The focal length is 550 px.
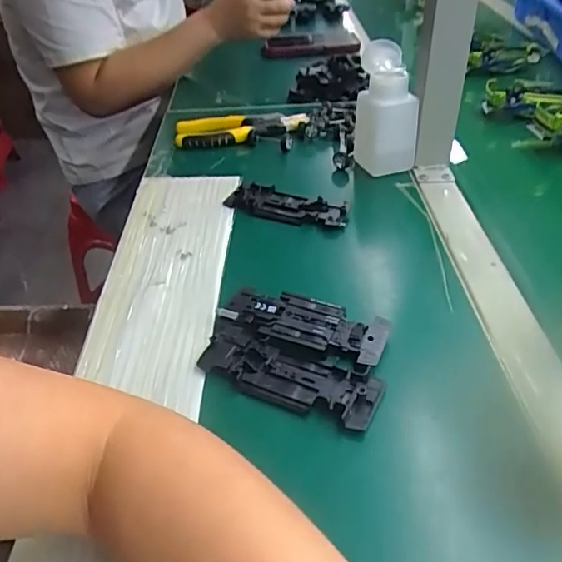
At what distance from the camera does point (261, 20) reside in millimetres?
848

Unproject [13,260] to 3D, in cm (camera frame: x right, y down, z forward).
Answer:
(-97.9, -7.6, 201.9)

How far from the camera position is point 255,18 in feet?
2.80

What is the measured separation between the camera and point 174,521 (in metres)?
0.23

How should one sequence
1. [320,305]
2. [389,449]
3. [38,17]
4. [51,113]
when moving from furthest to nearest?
[51,113] → [38,17] → [389,449] → [320,305]

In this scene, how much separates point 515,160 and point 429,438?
0.38 m

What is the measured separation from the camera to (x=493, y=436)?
545 mm

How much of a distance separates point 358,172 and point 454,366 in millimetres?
233

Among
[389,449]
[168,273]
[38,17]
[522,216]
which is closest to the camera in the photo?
[168,273]

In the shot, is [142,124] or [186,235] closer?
[186,235]

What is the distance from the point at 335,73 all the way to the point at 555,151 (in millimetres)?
337

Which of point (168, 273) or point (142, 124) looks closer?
point (168, 273)

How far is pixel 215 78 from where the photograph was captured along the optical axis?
87.2 cm

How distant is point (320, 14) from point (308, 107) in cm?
63.6

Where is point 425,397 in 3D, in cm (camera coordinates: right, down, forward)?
(15.1, 12.2, 57.4)

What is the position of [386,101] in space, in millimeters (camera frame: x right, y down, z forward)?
(107, -181, 554)

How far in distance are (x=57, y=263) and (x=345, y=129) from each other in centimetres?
156.6

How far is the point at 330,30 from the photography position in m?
1.15

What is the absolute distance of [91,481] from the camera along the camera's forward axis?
0.25 m

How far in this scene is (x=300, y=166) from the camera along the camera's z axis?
66.7 cm

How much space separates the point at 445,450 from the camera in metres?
0.57

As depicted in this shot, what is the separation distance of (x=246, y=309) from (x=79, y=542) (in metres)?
0.19
